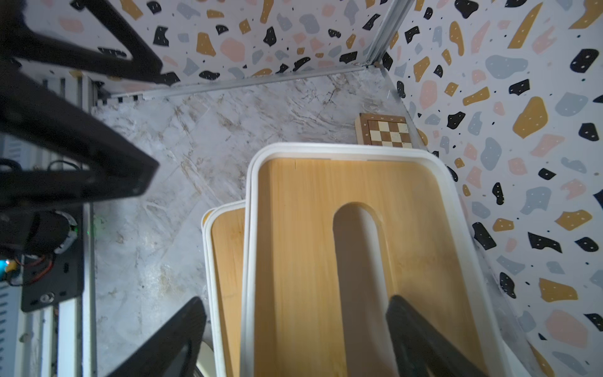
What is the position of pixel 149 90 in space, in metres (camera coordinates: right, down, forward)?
(-0.337, -0.208, 0.482)

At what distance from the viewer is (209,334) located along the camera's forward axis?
0.335m

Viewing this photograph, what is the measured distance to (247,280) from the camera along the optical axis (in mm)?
96

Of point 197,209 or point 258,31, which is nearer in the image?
point 197,209

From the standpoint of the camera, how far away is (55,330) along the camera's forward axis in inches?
12.21

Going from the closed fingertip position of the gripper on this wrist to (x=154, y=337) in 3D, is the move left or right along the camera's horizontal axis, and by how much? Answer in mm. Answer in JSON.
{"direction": "left", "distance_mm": 48}

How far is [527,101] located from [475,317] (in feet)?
1.448

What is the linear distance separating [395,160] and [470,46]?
470mm

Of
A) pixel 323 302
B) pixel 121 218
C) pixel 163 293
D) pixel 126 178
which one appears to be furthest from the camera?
pixel 121 218

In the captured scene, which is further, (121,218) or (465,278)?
(121,218)

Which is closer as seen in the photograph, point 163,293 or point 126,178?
point 126,178

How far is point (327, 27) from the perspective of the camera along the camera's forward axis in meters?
0.526

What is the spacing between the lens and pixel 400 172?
4.96 inches

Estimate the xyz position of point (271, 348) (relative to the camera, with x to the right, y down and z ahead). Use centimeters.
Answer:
(-1.1, 6.4, 9.0)

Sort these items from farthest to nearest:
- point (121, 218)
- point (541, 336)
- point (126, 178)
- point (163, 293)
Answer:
point (541, 336), point (121, 218), point (163, 293), point (126, 178)

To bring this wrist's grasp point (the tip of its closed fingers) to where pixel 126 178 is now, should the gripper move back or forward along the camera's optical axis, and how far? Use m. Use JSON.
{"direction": "back", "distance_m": 0.028}

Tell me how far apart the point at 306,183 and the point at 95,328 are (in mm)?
419

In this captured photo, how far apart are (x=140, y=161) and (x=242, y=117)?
0.440 metres

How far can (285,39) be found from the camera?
519 millimetres

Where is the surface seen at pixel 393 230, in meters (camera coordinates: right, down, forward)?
(0.052, 0.022, 0.115)

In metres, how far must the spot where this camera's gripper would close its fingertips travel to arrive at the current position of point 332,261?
0.025

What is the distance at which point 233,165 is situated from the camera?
1.429ft

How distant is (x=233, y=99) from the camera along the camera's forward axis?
0.488 meters

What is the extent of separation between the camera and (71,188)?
0.061 metres

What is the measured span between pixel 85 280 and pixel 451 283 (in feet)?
1.570

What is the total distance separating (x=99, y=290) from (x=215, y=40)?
496 millimetres

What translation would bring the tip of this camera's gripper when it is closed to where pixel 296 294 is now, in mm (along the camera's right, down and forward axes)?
(-1, -4, 3)
